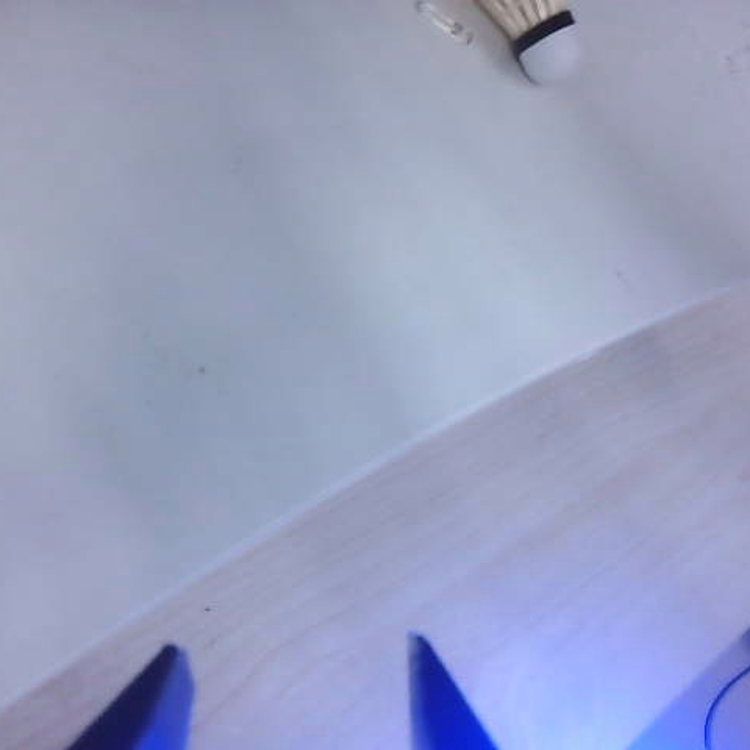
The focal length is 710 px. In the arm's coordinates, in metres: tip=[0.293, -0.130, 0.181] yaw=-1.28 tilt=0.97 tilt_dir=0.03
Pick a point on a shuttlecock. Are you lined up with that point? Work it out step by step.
Shuttlecock: pixel (539, 30)
Spot straight below the gripper: (182, 673)
Gap right in the image ≈ 0.117 m
Gap up in the image ≈ 0.261 m
Image right, in the arm's axes = (cos(yaw), sin(yaw)) = (cos(-1.28), sin(-1.28)) = (0.287, -0.958)
Image up, in the arm's axes = (-sin(yaw), cos(yaw)) = (0.958, 0.287)
Move = gap right * image right + gap up * image up = 0.117 * (0.287, -0.958) + 0.261 * (0.958, 0.287) = (0.284, -0.037) m
New position = tip + move = (0.293, -0.130) + (0.284, -0.037) = (0.577, -0.167) m
Length of the move = sqrt(0.284^2 + (-0.037)^2) = 0.286 m
Lined up (within 0.02 m)? 0.286 >= 0.02, so no
